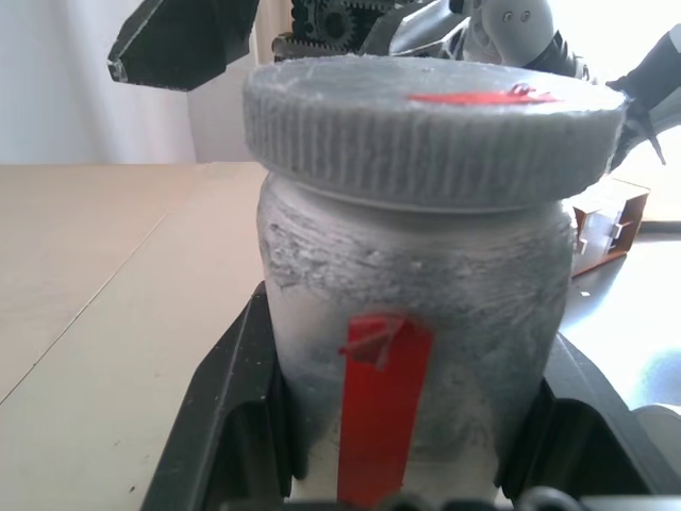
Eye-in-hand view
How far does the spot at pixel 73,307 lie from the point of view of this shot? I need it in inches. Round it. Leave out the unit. 14
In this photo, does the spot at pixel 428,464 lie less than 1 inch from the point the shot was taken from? No.
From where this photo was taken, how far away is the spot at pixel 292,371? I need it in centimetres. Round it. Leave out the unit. 6
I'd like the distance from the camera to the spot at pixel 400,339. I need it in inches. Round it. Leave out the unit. 2
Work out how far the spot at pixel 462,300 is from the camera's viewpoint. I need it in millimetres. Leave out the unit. 54
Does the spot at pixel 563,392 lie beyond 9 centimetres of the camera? No.
